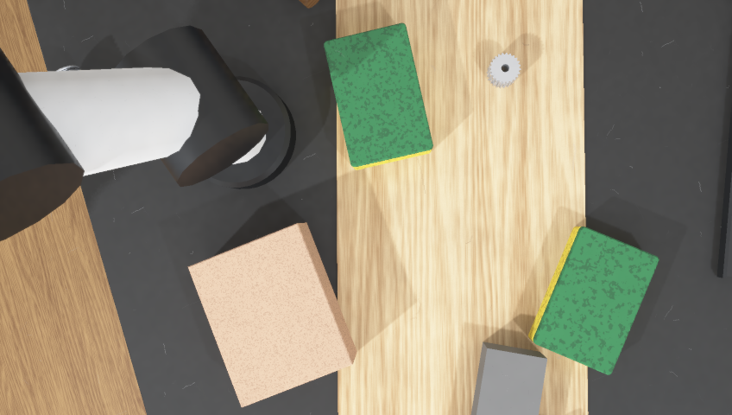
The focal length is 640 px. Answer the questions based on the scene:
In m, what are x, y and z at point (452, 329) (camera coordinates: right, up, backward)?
(0.075, -0.106, -0.555)

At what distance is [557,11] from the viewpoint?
55.5 cm

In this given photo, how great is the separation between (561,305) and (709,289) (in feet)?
0.441

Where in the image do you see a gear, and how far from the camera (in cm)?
[507, 67], 54.2 cm

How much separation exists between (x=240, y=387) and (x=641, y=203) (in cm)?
37.1

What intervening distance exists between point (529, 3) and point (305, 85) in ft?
0.684

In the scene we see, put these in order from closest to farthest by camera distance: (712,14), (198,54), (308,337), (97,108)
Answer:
(97,108) → (198,54) → (308,337) → (712,14)

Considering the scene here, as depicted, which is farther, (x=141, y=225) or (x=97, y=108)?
(x=141, y=225)

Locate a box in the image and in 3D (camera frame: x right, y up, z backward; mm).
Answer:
[274, 314], at (-74, -85, -512)

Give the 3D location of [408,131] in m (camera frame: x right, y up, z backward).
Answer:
(0.035, 0.062, -0.526)

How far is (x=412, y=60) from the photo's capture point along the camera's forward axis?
0.527m

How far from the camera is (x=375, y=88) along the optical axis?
52.8cm

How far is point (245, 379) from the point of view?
512mm

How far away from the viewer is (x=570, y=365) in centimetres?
54.8

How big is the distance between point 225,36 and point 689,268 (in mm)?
452

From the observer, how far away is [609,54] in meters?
0.554

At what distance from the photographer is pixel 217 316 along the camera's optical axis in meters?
0.515

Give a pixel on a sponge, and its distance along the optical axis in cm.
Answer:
[593,299], 52.3 cm

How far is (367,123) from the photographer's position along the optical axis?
1.733 ft

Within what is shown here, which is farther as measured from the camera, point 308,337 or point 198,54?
point 308,337
